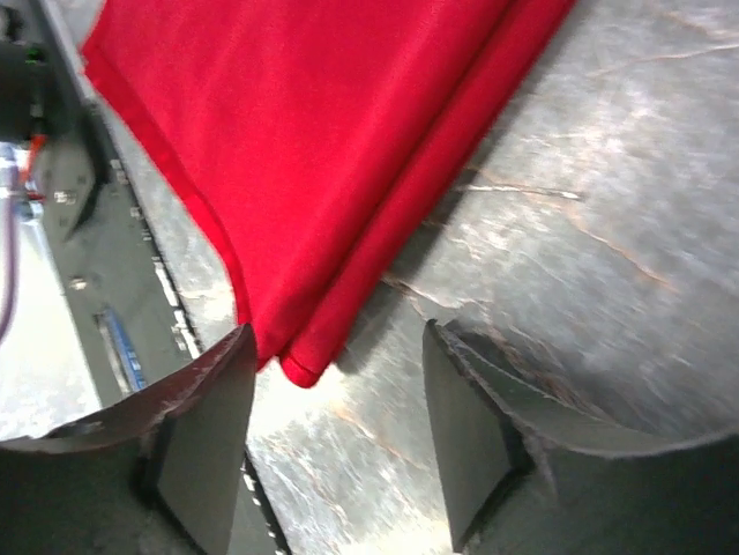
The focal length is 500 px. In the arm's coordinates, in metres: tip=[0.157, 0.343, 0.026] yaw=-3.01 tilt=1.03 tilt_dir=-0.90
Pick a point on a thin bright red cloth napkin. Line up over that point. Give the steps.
Thin bright red cloth napkin: at (308, 109)
Where the gripper would land: (383, 326)
Error right in the picture ~ -0.029 m
Error up in the picture ~ 0.076 m
Picture right, in the arm's axes = (cos(yaw), sin(yaw)) = (cos(-3.01), sin(-3.01)) = (-0.991, -0.131)
Picture up, in the arm's axes = (-sin(yaw), cos(yaw)) = (0.131, -0.991)
Move = error right * picture right + error up * picture up = -0.029 * (-0.991, -0.131) + 0.076 * (0.131, -0.991) = (0.039, -0.072) m
Target = tip + move = (0.157, 0.343) + (0.039, -0.072) = (0.196, 0.271) m
Length of the move = sqrt(0.039**2 + (-0.072)**2) = 0.082 m
Lined up to begin with (within 0.02 m)? 0.082 >= 0.02, so no
